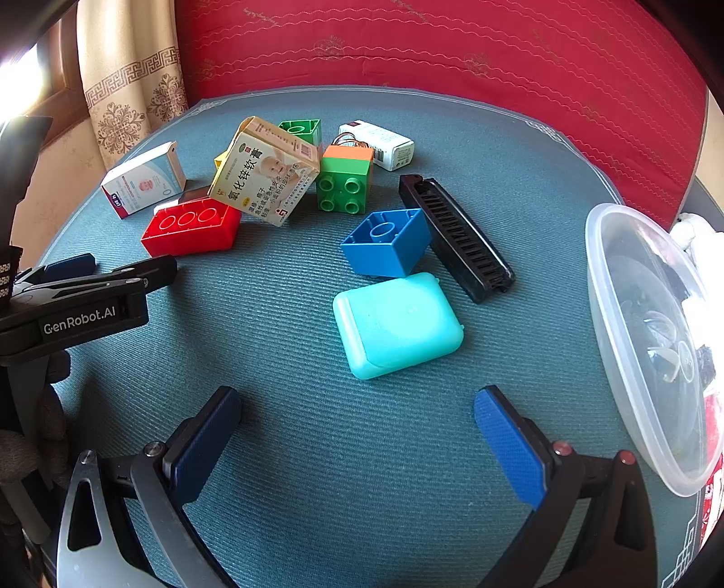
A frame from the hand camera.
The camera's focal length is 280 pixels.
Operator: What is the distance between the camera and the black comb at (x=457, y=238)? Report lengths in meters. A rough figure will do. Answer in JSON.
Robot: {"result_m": 0.14}
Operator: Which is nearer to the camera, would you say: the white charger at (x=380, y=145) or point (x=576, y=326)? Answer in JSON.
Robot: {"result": "point (x=576, y=326)"}
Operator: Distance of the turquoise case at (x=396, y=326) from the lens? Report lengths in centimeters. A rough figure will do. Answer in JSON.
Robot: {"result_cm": 11}
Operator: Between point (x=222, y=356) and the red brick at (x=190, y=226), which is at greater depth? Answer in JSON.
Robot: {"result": "red brick at (x=190, y=226)"}
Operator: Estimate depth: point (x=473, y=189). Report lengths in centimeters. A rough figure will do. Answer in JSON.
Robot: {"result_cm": 19}
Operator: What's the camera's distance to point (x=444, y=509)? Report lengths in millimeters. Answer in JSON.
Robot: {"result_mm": 83}
